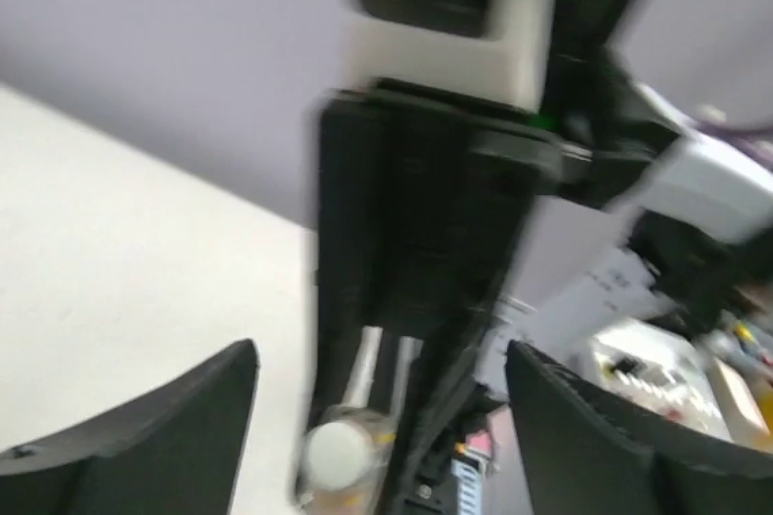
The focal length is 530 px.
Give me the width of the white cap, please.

It measures about 2.0 cm.

